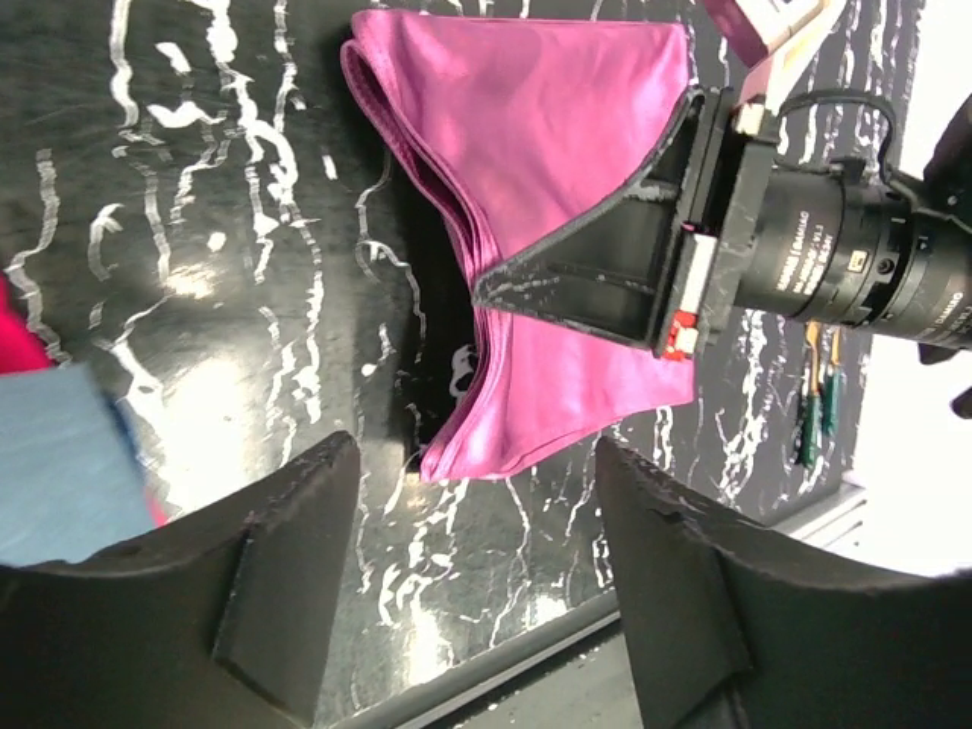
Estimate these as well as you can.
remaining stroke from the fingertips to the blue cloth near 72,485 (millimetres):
6
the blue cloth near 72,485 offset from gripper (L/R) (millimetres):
125 to the left
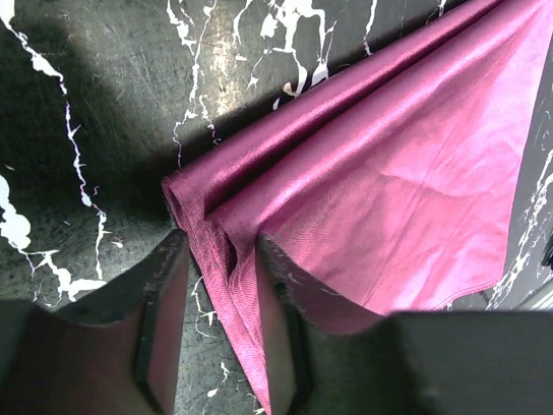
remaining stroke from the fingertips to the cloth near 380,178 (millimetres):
60
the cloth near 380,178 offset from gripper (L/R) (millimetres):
83 to the right
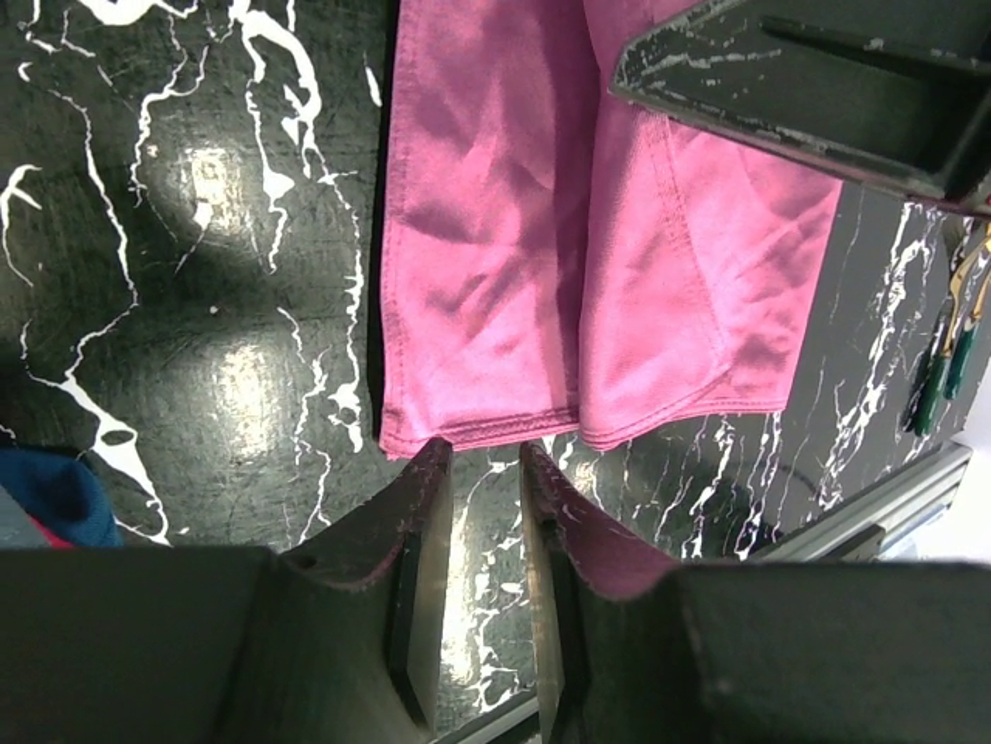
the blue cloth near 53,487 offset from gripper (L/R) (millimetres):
111 to the left
